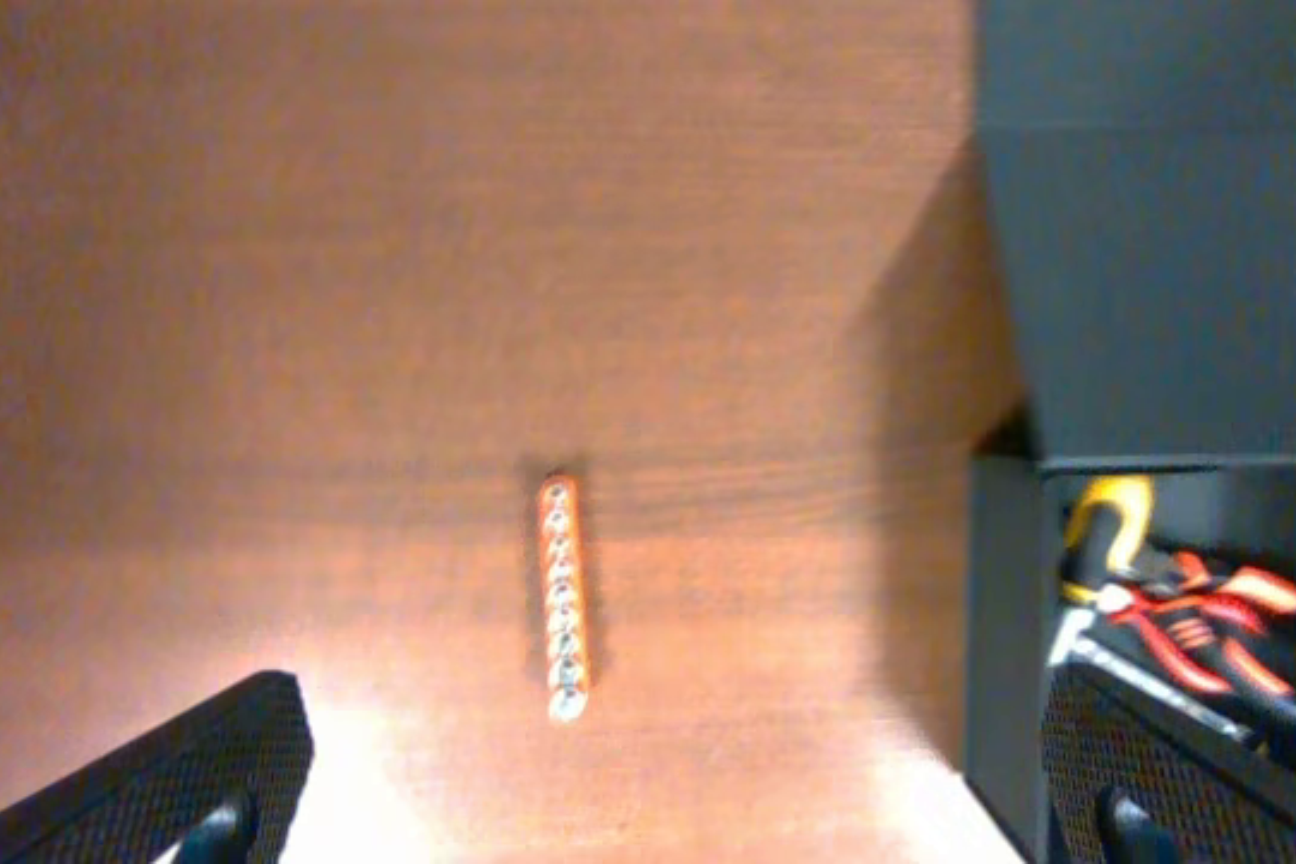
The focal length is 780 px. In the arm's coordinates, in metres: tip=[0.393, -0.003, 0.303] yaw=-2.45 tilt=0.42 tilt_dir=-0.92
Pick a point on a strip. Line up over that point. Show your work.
Strip: at (560, 596)
Spot straight below the gripper: (670, 477)
Error right in the image ≈ -0.056 m
Error up in the image ≈ -0.060 m
Image right, in the arm's axes = (cos(yaw), sin(yaw)) = (cos(-2.45), sin(-2.45)) = (-0.770, -0.638)
Image up, in the arm's axes = (-sin(yaw), cos(yaw)) = (0.638, -0.770)
Move = error right × image right + error up × image up = -0.056 × (-0.770, -0.638) + (-0.060) × (0.638, -0.770) = (0.005, 0.082) m
New position = tip + move = (0.393, -0.003) + (0.005, 0.082) = (0.398, 0.079) m
Distance to move = √(0.005² + 0.082²) = 0.082 m
Lined up to begin with (within 0.02 m)? 0.082 ≥ 0.02, so no
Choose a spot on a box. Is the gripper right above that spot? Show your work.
Box: at (1210, 265)
Spot straight below the gripper: (670, 477)
Error right in the image ≈ 0.255 m
Error up in the image ≈ 0.106 m
Image right, in the arm's axes = (cos(yaw), sin(yaw)) = (cos(-2.45), sin(-2.45)) = (-0.770, -0.638)
Image up, in the arm's axes = (-sin(yaw), cos(yaw)) = (0.638, -0.770)
Move = error right × image right + error up × image up = 0.255 × (-0.770, -0.638) + 0.106 × (0.638, -0.770) = (-0.129, -0.244) m
New position = tip + move = (0.393, -0.003) + (-0.129, -0.244) = (0.264, -0.247) m
Distance to move = √((-0.129)² + (-0.244)²) = 0.276 m
Lined up (within 0.02 m)? 0.276 ≥ 0.02, so no
